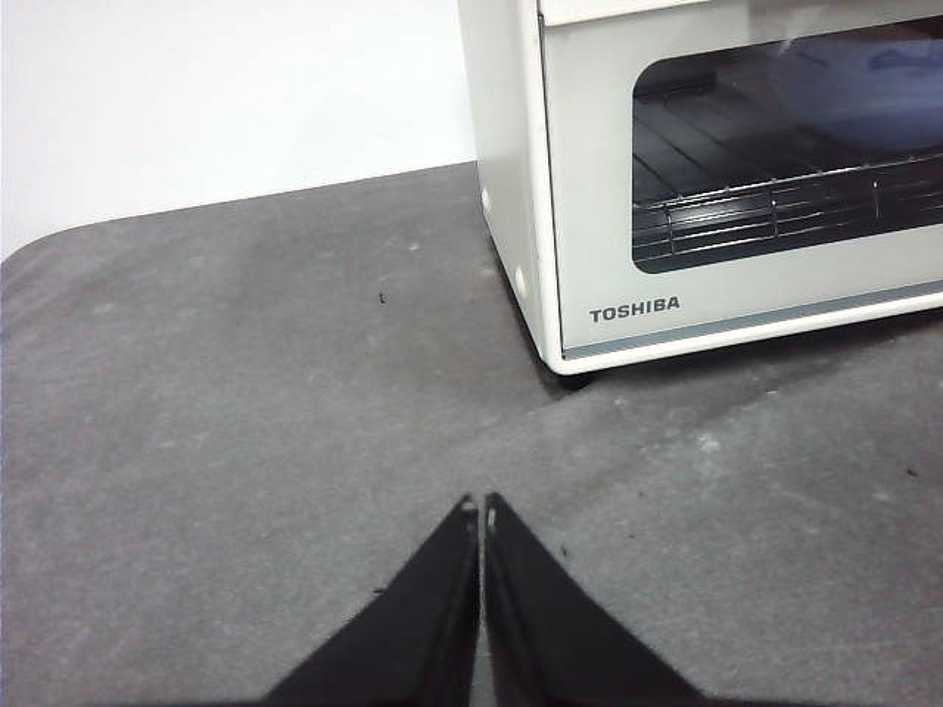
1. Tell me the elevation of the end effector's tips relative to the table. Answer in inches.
4.7
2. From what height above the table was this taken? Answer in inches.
8.3
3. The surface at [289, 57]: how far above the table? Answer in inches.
4.8
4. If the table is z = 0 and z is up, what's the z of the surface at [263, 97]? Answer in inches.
3.6
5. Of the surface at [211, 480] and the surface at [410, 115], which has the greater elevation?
surface at [410, 115]
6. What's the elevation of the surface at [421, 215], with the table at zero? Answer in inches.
0.0
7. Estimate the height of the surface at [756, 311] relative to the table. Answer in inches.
1.4
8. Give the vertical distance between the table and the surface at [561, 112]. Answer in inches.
5.7
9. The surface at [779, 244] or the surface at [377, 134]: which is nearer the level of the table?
surface at [377, 134]
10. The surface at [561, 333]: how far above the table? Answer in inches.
1.7
